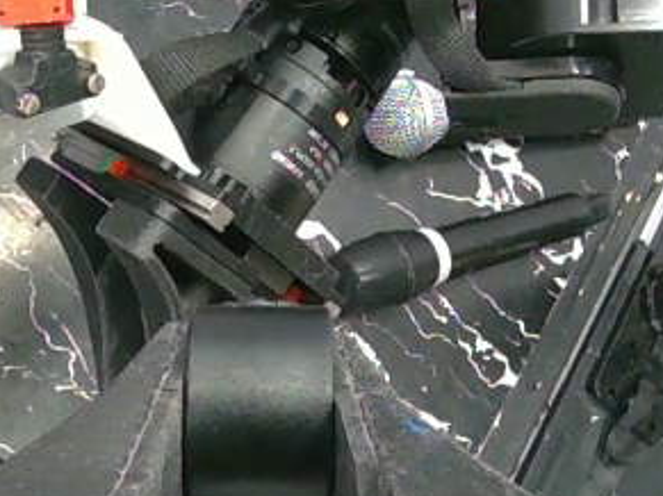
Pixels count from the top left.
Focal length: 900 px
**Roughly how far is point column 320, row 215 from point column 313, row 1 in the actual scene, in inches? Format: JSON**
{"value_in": 12.0}

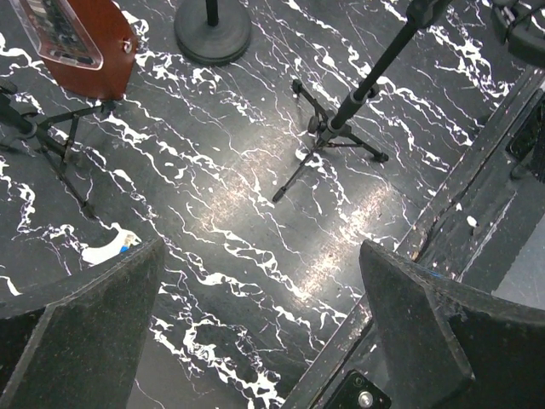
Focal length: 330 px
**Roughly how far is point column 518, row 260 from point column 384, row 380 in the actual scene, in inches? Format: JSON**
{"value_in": 10.7}

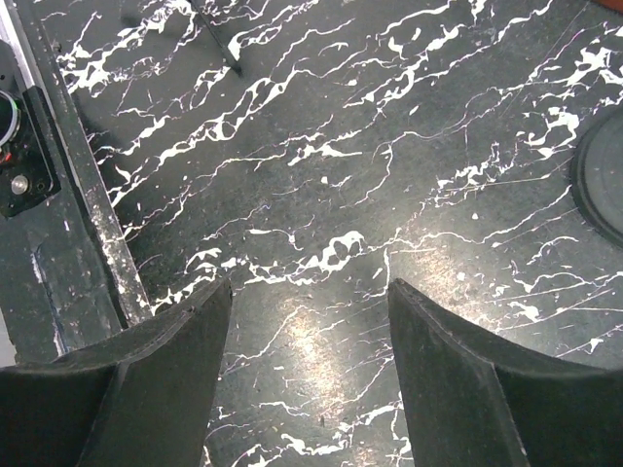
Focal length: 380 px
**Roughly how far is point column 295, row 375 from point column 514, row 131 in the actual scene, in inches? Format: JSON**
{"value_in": 10.5}

